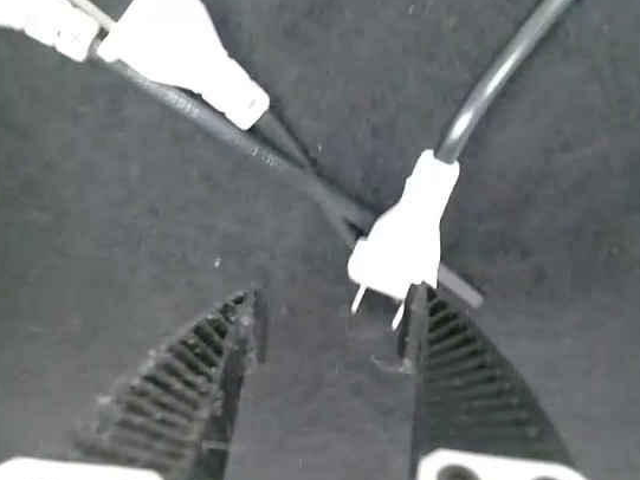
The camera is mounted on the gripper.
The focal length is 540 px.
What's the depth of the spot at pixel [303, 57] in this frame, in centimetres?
13cm
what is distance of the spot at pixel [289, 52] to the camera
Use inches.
5in
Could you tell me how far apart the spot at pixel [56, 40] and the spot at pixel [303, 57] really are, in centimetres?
6cm
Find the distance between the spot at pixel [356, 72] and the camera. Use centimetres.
13cm
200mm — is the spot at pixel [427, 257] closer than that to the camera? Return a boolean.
true
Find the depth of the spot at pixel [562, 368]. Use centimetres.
18cm
